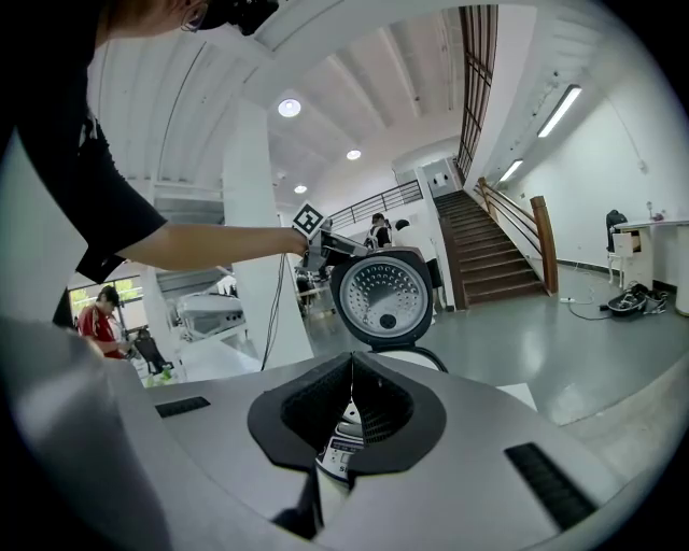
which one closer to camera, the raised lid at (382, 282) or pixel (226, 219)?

the raised lid at (382, 282)

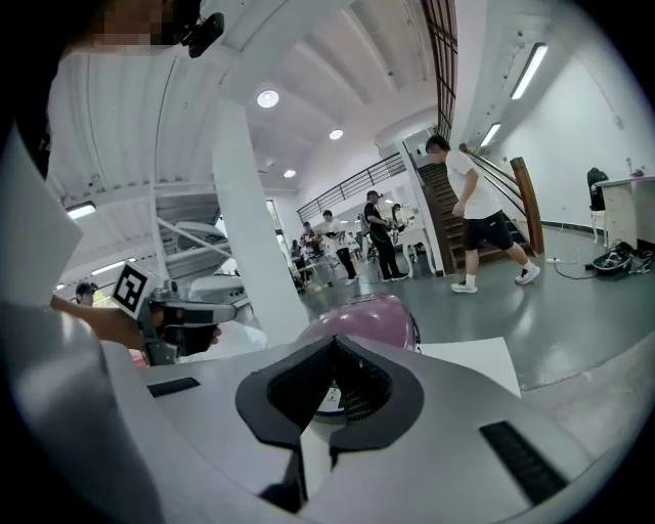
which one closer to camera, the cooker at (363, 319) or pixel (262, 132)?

the cooker at (363, 319)

